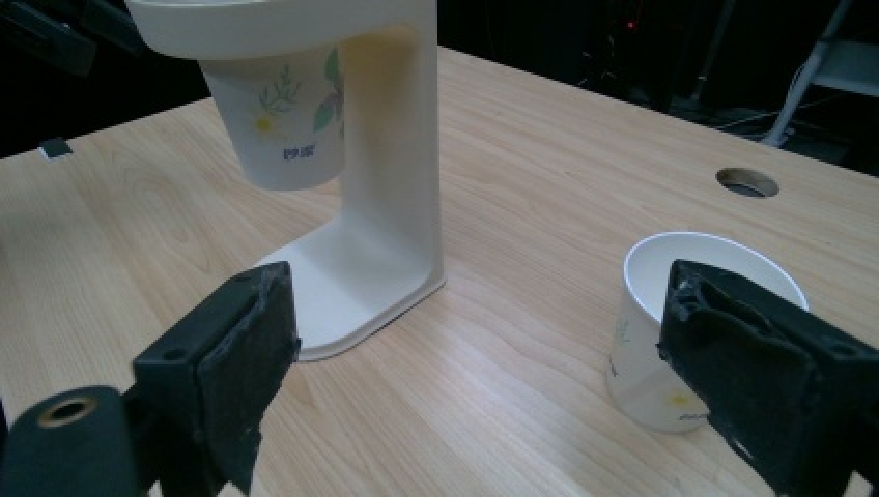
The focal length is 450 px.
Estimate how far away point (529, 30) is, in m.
1.58
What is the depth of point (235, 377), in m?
0.07
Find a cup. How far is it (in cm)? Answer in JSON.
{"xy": [278, 94], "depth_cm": 18.8}
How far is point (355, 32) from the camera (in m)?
0.17
